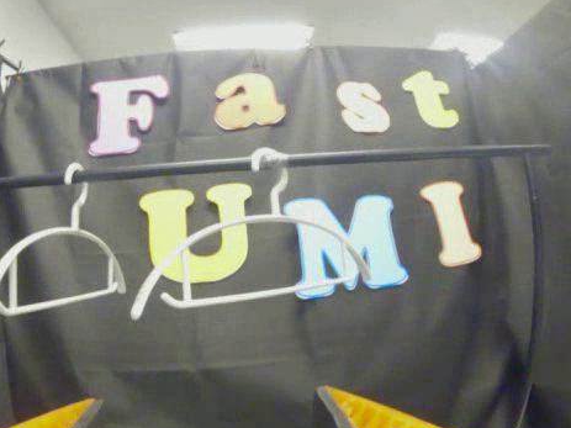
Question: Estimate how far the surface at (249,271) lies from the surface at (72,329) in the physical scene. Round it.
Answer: Approximately 57 cm.

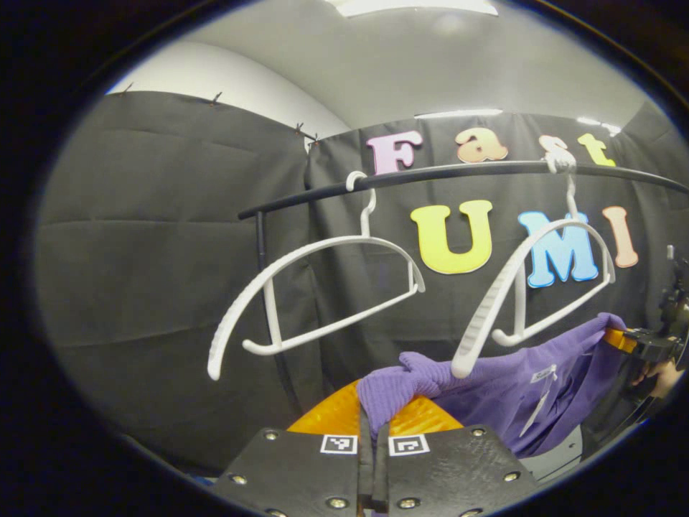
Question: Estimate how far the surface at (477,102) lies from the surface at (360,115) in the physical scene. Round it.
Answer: Approximately 150 cm.

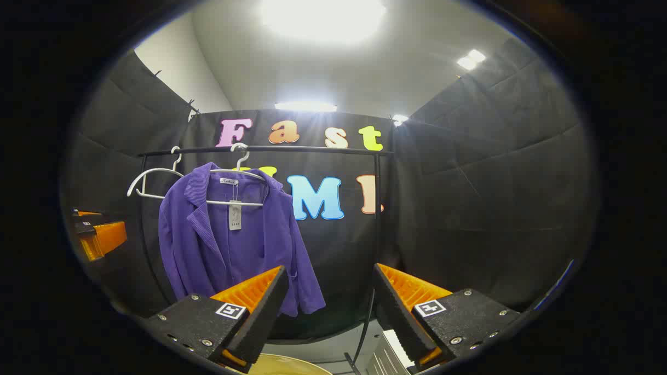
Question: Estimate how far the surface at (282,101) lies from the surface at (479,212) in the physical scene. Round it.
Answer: Approximately 314 cm.

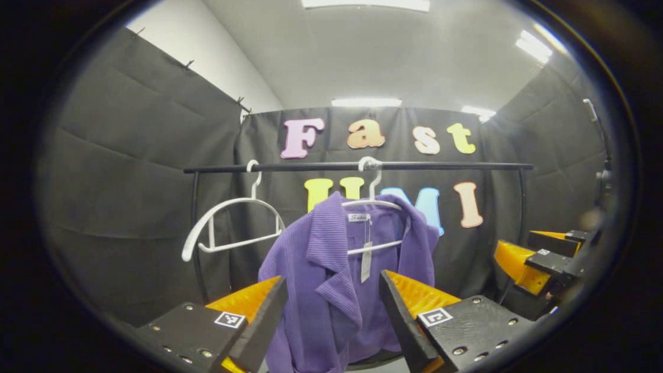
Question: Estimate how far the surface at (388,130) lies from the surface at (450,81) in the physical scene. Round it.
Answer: Approximately 186 cm.

